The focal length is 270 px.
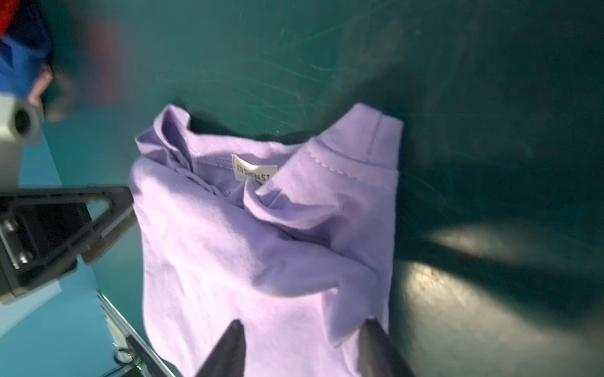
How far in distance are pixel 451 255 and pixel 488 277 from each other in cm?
1.2

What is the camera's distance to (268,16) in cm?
11.5

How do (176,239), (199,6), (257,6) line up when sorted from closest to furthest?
(257,6) → (199,6) → (176,239)

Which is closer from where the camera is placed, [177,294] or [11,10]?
[177,294]

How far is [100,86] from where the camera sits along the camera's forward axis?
0.258 meters

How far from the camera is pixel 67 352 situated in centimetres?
63.9

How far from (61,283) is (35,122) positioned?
597 millimetres

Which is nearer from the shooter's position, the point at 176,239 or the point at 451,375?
the point at 451,375

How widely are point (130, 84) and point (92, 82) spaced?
0.306 ft

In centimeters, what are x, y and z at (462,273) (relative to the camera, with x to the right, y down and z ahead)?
(5.7, 2.8, 9.6)

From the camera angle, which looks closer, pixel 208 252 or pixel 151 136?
pixel 208 252

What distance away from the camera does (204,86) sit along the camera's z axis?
15.6cm

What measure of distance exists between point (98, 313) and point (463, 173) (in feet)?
2.889

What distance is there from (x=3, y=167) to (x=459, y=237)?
25.3cm

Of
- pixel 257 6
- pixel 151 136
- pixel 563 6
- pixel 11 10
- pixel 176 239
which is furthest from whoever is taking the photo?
pixel 11 10

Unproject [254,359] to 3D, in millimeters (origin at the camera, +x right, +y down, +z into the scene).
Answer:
(-28, 92, 155)

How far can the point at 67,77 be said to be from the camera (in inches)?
12.54

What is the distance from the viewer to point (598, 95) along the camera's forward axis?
64 millimetres

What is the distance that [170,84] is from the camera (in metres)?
0.178

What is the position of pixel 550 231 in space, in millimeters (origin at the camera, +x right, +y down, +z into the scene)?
(71, 12, 78)

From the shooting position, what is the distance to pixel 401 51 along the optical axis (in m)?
0.087

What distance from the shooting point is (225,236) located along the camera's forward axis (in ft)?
0.435

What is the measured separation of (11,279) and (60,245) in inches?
1.02
